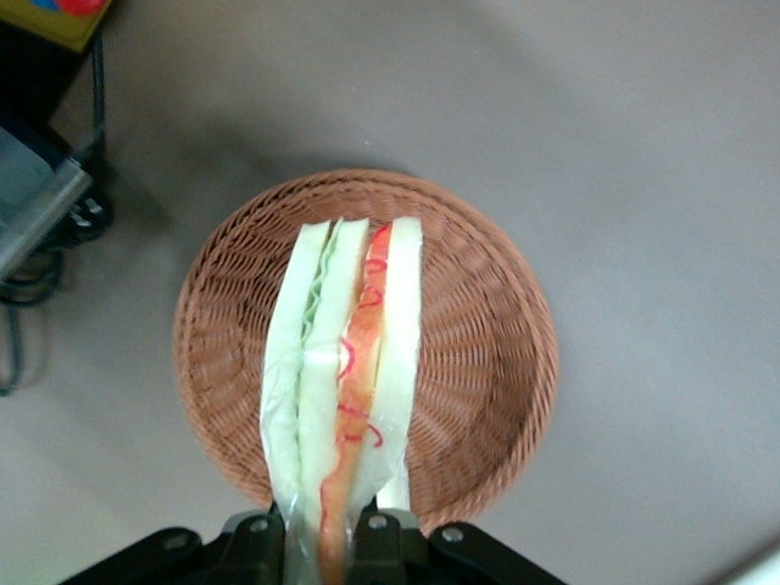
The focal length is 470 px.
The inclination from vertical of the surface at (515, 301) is 30°.
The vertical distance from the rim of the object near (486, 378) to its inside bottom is 4 cm.
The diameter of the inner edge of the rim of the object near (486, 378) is 26 cm.
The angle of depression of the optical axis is 78°.
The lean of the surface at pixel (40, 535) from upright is 90°.
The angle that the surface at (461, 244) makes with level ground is 56°.
